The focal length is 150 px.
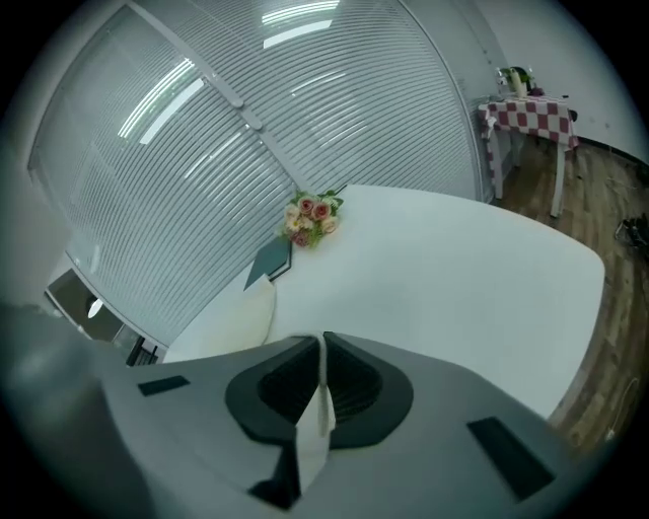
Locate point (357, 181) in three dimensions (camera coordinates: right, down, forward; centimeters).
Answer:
(12.2, -28.2, 52.2)

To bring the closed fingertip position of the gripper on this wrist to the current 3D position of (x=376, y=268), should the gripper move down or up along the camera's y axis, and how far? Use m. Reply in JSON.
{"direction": "up", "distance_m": 0.041}

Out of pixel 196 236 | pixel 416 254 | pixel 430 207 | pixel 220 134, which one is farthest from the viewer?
pixel 196 236

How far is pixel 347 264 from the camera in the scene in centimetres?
22.7

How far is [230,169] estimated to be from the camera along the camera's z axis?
399mm

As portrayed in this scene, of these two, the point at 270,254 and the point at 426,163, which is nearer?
the point at 270,254

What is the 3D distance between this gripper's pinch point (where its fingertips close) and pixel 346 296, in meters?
0.09

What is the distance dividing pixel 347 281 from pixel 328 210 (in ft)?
0.55

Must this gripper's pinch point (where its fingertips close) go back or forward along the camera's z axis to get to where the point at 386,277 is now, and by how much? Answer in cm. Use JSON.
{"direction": "forward", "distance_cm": 6.4}

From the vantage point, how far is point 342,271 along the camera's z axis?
223 mm

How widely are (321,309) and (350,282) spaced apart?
5.2 centimetres

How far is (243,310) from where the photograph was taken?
30.7 centimetres

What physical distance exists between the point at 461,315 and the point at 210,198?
630mm

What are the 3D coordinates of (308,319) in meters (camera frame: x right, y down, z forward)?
(-0.021, 0.082, 0.195)

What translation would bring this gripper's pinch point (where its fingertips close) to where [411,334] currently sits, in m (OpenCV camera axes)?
(0.082, 0.013, 0.007)

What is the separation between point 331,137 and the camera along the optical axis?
0.43 meters

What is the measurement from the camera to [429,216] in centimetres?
18.9

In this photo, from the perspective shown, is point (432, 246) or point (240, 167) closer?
point (432, 246)

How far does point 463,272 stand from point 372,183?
522mm

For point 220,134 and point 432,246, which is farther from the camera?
point 220,134

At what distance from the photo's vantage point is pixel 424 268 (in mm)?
147

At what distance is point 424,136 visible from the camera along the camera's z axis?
503 mm

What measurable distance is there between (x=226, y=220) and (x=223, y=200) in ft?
0.23

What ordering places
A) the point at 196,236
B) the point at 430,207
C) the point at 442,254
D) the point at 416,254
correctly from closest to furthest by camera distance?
1. the point at 442,254
2. the point at 416,254
3. the point at 430,207
4. the point at 196,236

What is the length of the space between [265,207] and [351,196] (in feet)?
0.94

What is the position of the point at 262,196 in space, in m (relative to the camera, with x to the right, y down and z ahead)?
(-0.206, -0.206, 0.465)

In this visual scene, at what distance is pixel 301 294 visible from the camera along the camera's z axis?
0.24 m
